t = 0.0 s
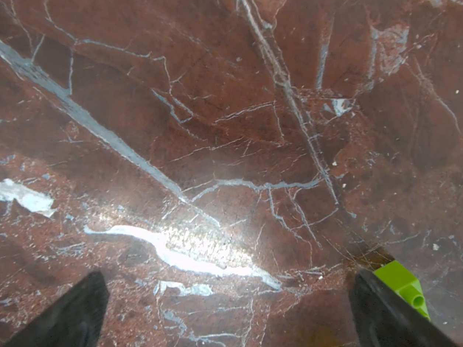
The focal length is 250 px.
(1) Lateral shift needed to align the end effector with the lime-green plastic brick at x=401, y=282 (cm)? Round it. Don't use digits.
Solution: Right eleven centimetres
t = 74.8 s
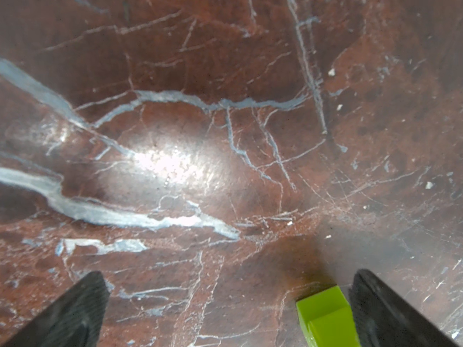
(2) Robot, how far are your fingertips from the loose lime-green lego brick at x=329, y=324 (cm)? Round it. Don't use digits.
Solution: Ten centimetres
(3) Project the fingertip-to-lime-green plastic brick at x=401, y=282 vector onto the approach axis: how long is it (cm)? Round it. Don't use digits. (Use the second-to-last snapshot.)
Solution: Four centimetres
